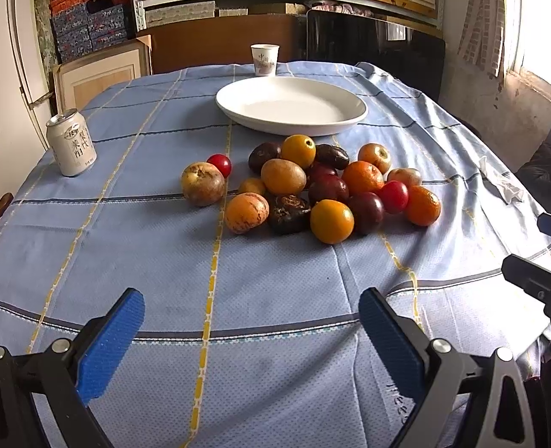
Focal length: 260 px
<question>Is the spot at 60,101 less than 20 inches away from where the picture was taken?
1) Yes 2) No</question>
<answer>2)</answer>
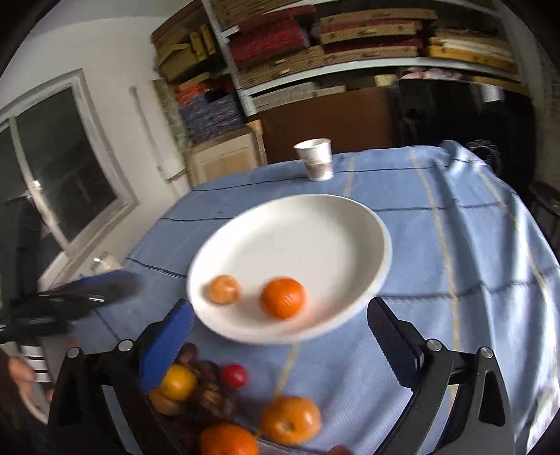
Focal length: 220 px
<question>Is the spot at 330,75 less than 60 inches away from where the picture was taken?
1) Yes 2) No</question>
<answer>1)</answer>
